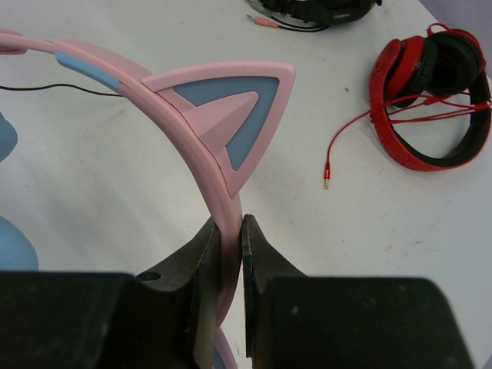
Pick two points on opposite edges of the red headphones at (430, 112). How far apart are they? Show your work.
Real span ≈ 16.6 cm
Edges: (426, 37), (434, 170)
Span in pixels = √((434 - 426)² + (170 - 37)²) = 133 px
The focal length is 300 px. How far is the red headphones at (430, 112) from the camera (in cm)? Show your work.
Distance = focal length · real span / span in pixels = 300 · 16.6 / 133 = 37.4 cm
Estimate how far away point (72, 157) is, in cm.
35.8
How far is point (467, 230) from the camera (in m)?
0.416
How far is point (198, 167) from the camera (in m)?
0.112
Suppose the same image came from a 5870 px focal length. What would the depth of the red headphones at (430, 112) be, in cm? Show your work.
Distance = focal length · real span / span in pixels = 5870 · 16.6 / 133 = 732.6 cm
